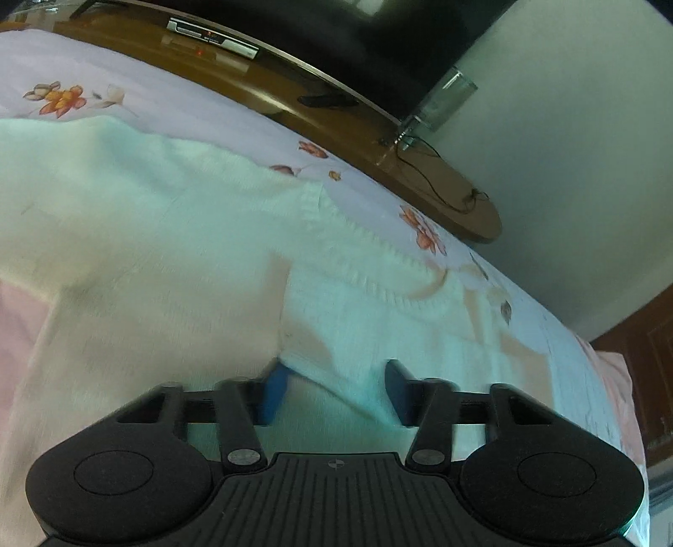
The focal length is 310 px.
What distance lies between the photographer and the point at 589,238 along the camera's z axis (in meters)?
1.05

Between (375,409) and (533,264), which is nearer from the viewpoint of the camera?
(375,409)

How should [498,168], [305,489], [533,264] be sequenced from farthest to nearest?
[533,264] > [498,168] > [305,489]

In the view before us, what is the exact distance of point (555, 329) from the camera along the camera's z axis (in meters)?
0.47

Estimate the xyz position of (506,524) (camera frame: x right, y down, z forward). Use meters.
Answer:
(0.030, 0.040, 0.038)

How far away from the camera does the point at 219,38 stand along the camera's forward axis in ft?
1.76

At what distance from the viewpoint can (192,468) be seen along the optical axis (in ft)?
0.17

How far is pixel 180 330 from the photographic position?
133mm

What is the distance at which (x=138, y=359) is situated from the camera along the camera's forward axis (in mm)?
114

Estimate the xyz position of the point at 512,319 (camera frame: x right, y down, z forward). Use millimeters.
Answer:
(230, 33, 363)

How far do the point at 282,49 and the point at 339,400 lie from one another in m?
0.74

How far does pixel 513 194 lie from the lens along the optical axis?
1.00m

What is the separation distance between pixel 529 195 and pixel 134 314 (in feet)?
4.12

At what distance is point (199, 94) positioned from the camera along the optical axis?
0.25 meters

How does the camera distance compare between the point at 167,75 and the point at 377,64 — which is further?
the point at 377,64

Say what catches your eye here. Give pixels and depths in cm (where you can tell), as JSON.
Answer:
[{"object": "wooden cabinet", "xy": [648, 361]}, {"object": "white knit sweater", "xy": [176, 235], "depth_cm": 15.8}, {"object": "floral bedsheet", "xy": [176, 110], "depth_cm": 21.7}]

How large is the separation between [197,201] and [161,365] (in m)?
0.11

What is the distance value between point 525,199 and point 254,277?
1.19 m
